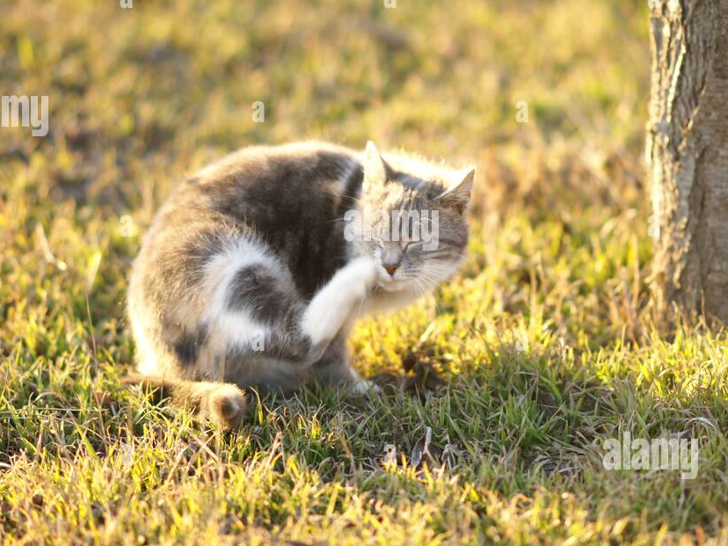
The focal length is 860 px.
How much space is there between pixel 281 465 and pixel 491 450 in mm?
791

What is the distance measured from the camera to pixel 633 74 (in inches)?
251

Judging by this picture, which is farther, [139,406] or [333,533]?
[139,406]

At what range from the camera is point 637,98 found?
6016 mm

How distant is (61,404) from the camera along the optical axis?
11.8ft

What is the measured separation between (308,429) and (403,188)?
1.07 m

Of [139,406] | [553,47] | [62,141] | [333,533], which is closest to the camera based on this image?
[333,533]

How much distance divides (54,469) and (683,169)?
2.77 meters

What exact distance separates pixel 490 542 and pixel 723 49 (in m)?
2.16

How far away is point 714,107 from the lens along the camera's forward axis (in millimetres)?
3477

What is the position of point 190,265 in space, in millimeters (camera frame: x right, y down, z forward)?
(-696, -32, 3456)

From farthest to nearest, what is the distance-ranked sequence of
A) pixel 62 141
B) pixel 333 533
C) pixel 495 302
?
1. pixel 62 141
2. pixel 495 302
3. pixel 333 533

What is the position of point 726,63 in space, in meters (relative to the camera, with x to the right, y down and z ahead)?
(1.47, -0.85, 3.43)

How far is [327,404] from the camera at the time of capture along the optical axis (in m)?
3.55

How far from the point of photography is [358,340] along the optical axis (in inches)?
158

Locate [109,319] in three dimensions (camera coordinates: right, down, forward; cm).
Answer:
(-125, 23, 423)

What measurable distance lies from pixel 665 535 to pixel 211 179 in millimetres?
2288

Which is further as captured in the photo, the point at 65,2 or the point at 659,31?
the point at 65,2

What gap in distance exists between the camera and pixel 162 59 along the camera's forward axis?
21.9 feet

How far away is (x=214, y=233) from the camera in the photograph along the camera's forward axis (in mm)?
3521

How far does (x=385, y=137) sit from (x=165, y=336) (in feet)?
8.89

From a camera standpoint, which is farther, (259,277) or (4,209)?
(4,209)

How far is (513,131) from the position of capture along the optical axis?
19.4 feet
